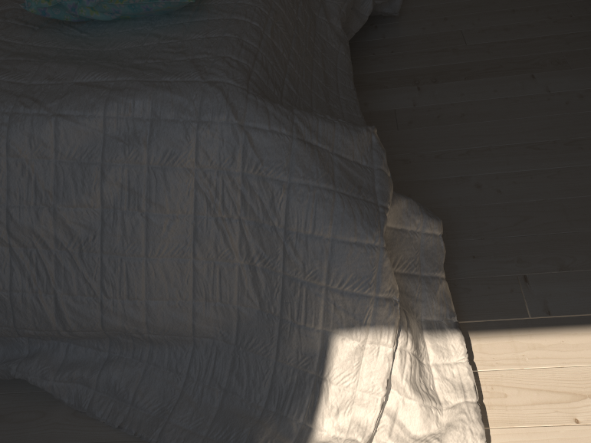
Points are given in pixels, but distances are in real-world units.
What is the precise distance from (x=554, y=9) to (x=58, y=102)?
5.73 feet

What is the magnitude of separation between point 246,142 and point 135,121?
194mm

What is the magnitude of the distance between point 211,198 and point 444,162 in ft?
2.51

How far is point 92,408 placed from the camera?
4.13ft

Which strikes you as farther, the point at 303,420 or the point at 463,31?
the point at 463,31

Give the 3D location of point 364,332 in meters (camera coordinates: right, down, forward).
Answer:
(0.11, 0.18, 1.10)

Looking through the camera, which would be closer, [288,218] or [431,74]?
[288,218]

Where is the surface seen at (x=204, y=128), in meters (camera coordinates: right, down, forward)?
(-0.15, -0.15, 1.10)

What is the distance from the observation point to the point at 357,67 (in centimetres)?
212

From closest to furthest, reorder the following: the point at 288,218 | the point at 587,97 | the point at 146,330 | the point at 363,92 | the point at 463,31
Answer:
the point at 288,218
the point at 146,330
the point at 587,97
the point at 363,92
the point at 463,31

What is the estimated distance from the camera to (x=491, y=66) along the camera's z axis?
6.59ft

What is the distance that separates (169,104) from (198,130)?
2.7 inches

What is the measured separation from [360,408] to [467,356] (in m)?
0.21

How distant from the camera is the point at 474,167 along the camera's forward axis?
5.43 ft

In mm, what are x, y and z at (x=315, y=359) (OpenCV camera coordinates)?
(33, 229, 1151)

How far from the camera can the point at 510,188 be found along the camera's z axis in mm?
1578

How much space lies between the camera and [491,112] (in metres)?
1.82

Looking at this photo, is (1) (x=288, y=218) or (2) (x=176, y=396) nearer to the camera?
(1) (x=288, y=218)

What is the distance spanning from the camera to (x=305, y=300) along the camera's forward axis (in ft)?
3.70

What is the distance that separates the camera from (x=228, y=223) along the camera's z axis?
3.74 ft

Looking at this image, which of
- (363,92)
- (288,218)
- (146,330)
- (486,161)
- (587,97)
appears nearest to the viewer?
(288,218)

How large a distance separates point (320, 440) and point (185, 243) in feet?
1.29

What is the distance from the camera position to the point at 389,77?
2045mm
